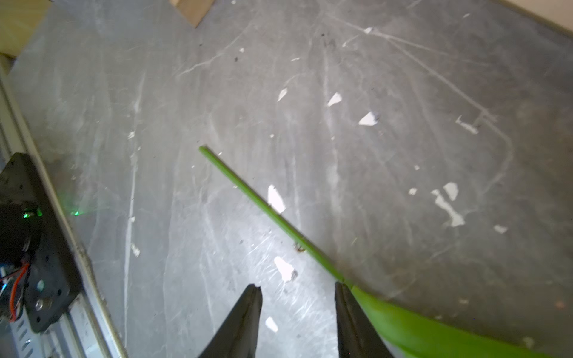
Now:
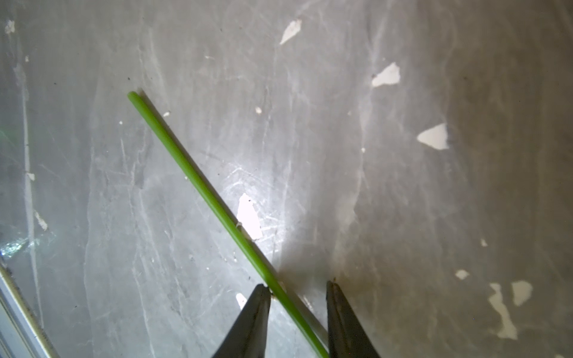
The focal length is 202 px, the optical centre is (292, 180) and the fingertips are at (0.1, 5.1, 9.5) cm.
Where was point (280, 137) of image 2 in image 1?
[286, 146]
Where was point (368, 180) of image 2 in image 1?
[340, 153]
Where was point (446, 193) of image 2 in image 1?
[385, 146]
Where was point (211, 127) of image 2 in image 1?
[246, 153]
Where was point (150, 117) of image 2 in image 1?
[211, 157]
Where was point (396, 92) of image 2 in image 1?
[341, 105]
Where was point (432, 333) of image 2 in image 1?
[411, 239]
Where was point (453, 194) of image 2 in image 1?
[389, 146]
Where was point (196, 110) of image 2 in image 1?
[237, 146]
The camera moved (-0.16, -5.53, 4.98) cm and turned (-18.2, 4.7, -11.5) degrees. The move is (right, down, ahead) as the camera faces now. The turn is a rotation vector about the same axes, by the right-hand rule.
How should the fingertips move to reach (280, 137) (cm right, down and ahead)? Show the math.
In image 1: (286, 146)
Lens distortion: small
With the camera's turn undone = (286, 146) rotated by (18.2, -4.7, 11.5) degrees = (282, 71)
Shift in y = 71 - 137 = -66 px
Pixels from centre = 71 - 180 = -109 px
Depth = (focal length * move down - pixels from centre * move ahead) / shift = (202 * (-5.53) - (-109) * 4.98) / (-66) = (-1117.06 - (-542.82)) / (-66) = -574.24 / (-66) = 8.7 cm
Right of the camera: about -0.5 cm
Down from the camera: about -1.7 cm
From the fingertips = (right, down, depth) - fingertips = (-0.5, -1.7, 8.7) - (0.1, 5.1, 9.5) = (-0.6, -6.8, -0.8) cm
Between the fingers? no
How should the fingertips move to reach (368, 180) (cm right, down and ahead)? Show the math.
In image 1: (340, 153)
Lens distortion: small
With the camera's turn undone = (340, 153) rotated by (18.2, -4.7, 11.5) degrees = (338, 94)
Shift in y = 94 - 180 = -86 px
Pixels from centre = 94 - 180 = -86 px
Depth = (focal length * move down - pixels from centre * move ahead) / shift = (202 * (-5.53) - (-86) * 4.98) / (-86) = (-1117.06 - (-428.28)) / (-86) = -688.78 / (-86) = 8.0 cm
Right of the camera = (x - centre x) * depth / focal length = (368 - 292) * 8.0 / 202 = 3.0 cm
Down from the camera = (y - centre y) * depth / focal length = (180 - 180) * 8.0 / 202 = 0.0 cm
From the fingertips = (right, down, depth) - fingertips = (3.0, 0.0, 8.0) - (0.1, 5.1, 9.5) = (2.9, -5.1, -1.5) cm
Between the fingers? no
